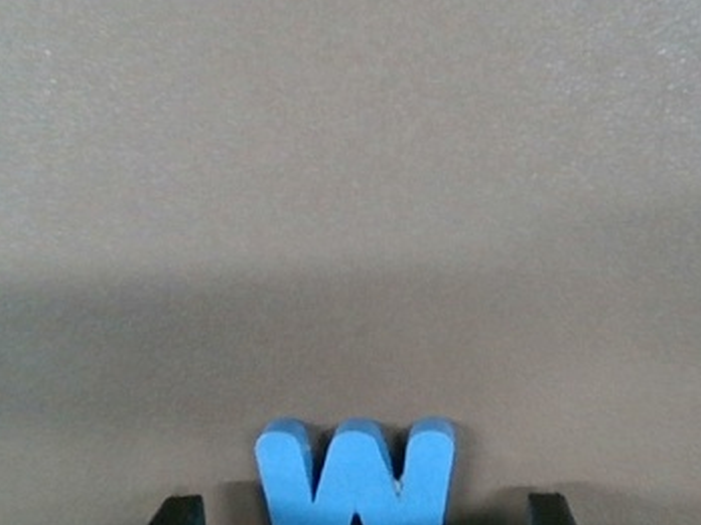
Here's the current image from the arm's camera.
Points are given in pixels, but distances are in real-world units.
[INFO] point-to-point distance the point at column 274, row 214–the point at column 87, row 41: 5.1 centimetres
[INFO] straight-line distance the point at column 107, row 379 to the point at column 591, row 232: 10.2 centimetres
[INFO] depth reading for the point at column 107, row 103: 15.9 centimetres
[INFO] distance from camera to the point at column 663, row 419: 15.0 centimetres
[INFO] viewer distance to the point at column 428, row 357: 15.5 centimetres
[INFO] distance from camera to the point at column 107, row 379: 16.5 centimetres
